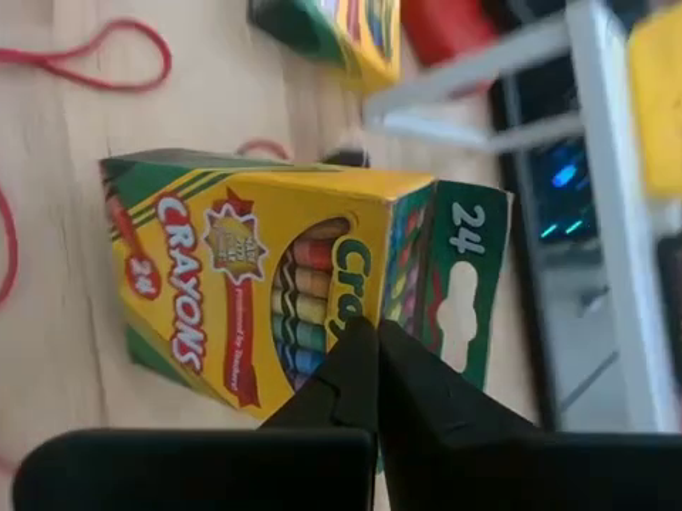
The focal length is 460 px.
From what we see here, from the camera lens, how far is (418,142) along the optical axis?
0.34m

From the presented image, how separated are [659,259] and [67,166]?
0.28 metres

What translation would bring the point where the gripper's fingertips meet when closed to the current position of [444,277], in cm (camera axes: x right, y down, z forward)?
(2.2, -1.2, 3.1)

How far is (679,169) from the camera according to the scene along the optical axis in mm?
236

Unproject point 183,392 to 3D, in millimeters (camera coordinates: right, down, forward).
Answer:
(-63, 55, 184)

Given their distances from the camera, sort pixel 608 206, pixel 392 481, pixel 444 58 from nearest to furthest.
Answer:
pixel 392 481
pixel 608 206
pixel 444 58

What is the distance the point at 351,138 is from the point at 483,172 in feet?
0.61

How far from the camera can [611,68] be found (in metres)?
0.21

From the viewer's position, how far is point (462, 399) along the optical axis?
67 mm

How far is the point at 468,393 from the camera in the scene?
69mm

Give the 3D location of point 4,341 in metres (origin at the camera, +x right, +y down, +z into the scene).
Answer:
(-0.106, 0.027, 0.143)

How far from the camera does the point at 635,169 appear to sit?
229 mm

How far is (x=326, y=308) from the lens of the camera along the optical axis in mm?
108

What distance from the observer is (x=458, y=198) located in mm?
138

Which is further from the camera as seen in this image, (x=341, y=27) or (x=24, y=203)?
(x=341, y=27)

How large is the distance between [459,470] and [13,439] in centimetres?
14.9

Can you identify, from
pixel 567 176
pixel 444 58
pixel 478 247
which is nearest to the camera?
pixel 478 247

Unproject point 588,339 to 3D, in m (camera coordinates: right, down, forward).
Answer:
(0.256, 0.087, 0.476)

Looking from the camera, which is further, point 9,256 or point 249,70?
point 249,70

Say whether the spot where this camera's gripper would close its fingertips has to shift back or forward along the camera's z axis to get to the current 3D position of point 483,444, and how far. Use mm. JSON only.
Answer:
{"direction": "back", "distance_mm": 62}

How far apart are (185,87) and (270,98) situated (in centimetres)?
4.9

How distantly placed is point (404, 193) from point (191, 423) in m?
0.14

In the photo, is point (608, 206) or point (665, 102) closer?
point (608, 206)

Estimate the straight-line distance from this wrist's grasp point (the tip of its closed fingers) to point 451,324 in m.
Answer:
0.04

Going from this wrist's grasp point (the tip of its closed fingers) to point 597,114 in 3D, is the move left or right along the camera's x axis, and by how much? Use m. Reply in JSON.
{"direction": "right", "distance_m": 0.104}

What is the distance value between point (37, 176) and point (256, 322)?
9.9 cm

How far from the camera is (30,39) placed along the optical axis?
0.16 m
